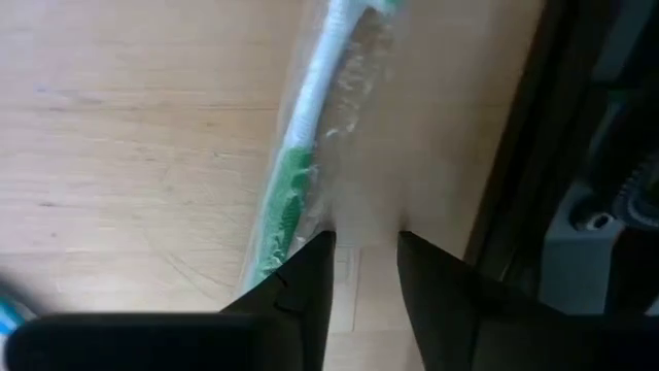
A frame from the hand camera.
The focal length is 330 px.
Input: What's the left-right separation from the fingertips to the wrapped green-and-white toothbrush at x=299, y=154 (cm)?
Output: left: 1.8 cm
